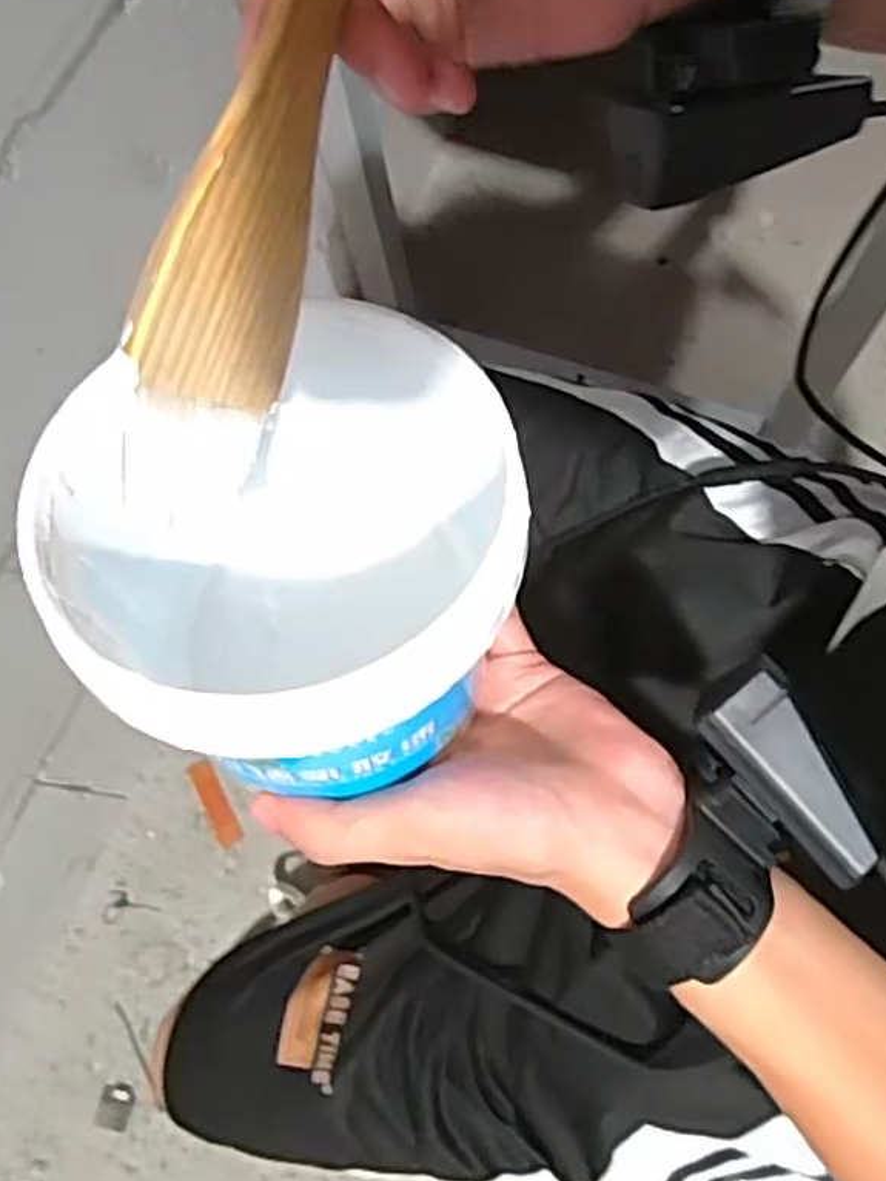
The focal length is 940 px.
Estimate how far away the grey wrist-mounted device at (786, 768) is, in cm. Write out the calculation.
Edges: (735, 689), (847, 891)
True span ≈ 7.4 cm
Apparent span = √((847 − 735)² + (891 − 689)²) = 231 px
Distance from the camera = focal length × true span ÷ apparent span = 940 × 7.4 ÷ 231 = 30.1 cm
